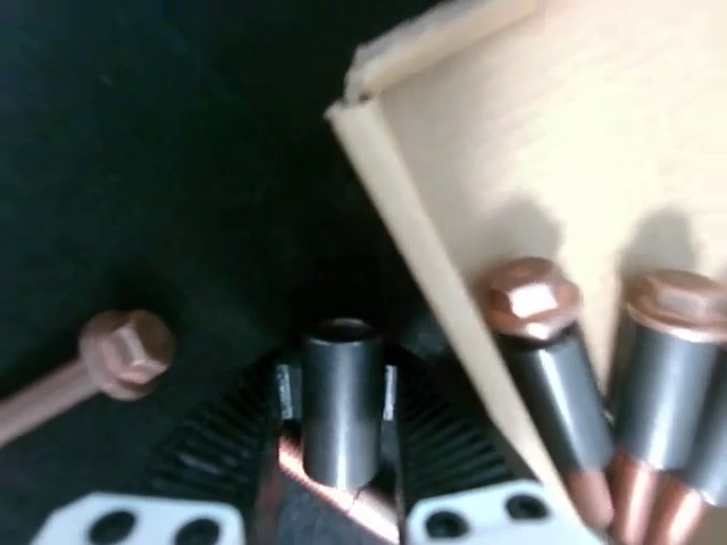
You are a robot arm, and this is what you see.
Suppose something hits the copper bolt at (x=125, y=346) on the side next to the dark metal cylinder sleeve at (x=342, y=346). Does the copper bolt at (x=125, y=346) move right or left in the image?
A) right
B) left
B
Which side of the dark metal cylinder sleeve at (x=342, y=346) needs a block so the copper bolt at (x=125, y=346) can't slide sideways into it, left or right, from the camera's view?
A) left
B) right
A
